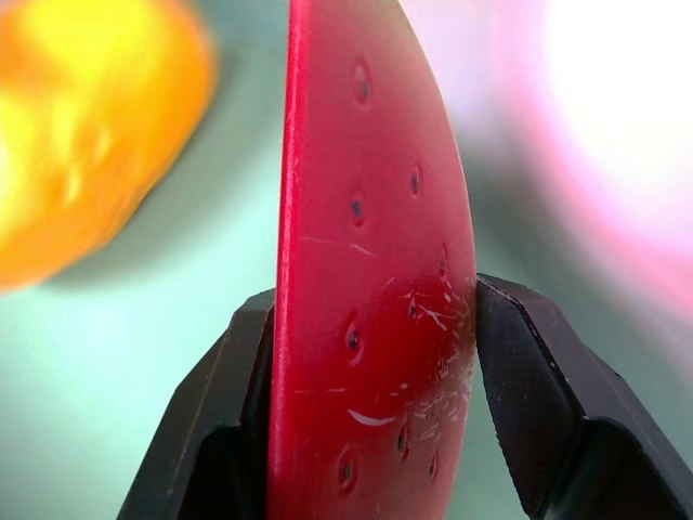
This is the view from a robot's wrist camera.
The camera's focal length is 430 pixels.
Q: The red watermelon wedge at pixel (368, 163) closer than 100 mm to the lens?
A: yes
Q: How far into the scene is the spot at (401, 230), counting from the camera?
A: about 73 mm
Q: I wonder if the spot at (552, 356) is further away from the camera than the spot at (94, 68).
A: no
